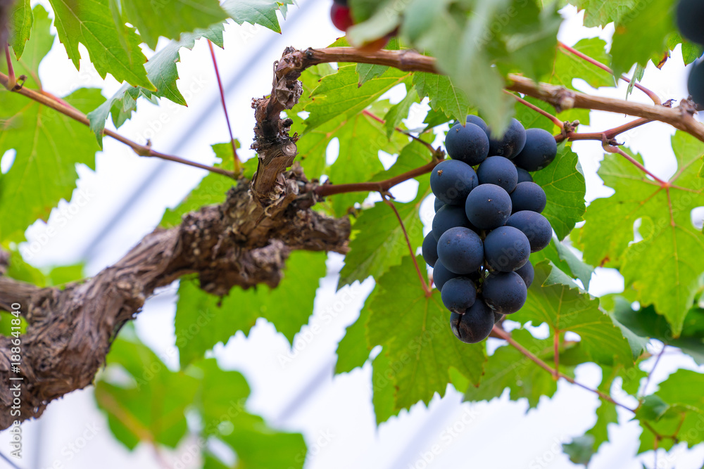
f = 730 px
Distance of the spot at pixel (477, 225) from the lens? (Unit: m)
Somewhere near 0.351 metres.
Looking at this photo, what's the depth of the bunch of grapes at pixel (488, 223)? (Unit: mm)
Around 349 millimetres.
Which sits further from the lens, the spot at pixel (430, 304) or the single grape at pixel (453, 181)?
the spot at pixel (430, 304)
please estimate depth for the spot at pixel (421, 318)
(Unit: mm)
I'd say 449 millimetres.
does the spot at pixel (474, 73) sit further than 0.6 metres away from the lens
No
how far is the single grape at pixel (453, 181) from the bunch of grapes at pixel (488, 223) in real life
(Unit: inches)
Approximately 1.1 inches.
